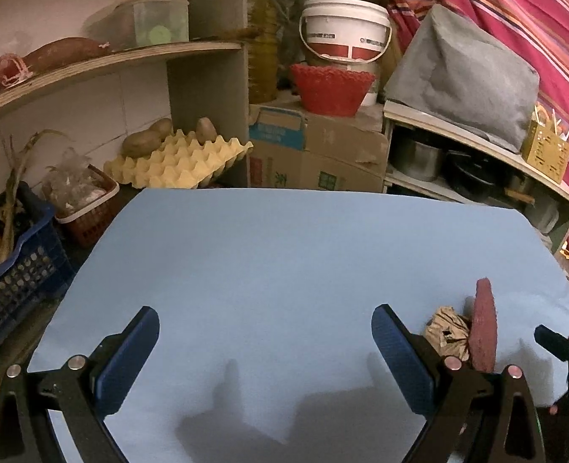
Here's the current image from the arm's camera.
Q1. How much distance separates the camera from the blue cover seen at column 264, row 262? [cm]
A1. 25

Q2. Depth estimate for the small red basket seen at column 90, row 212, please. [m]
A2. 0.33

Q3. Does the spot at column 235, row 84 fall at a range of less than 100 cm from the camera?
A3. yes

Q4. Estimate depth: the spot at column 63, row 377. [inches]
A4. 2

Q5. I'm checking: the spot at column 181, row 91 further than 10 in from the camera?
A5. yes

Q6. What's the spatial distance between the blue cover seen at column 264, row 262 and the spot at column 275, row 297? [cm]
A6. 4

